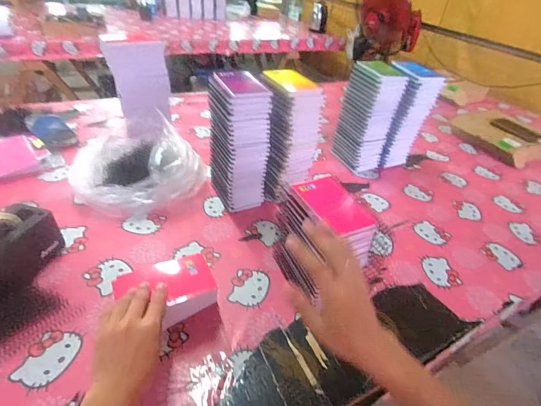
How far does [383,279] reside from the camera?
64.7 centimetres

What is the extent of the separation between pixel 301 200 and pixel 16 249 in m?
0.487

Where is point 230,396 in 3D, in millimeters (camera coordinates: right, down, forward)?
(-57, 275, 454)

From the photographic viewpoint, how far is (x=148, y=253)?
25.65 inches

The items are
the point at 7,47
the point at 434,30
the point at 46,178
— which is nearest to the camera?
the point at 46,178

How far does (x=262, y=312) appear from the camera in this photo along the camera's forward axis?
0.564m

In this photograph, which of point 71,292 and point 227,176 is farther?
point 227,176

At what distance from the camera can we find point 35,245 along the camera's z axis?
57.0 cm

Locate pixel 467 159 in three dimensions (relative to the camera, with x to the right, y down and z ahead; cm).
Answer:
(68.8, -15.1, 109.6)

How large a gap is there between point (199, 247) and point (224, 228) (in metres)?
0.082

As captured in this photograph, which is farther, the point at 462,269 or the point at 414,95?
the point at 414,95

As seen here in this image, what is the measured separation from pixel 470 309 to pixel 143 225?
0.691 meters

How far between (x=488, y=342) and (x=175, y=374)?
4.661 ft

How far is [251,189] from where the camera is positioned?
75.5 cm

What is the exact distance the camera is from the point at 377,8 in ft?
6.373

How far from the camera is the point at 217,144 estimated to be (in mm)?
729

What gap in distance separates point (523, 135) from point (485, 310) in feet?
2.592

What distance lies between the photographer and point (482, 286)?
2.143 ft

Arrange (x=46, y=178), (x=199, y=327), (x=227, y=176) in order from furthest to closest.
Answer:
1. (x=46, y=178)
2. (x=227, y=176)
3. (x=199, y=327)

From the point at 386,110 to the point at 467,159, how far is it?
17.72 inches

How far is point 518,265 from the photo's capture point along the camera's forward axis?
2.315 ft

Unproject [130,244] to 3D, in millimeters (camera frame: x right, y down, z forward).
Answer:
(-292, 86, 668)

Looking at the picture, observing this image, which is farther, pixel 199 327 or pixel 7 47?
pixel 7 47
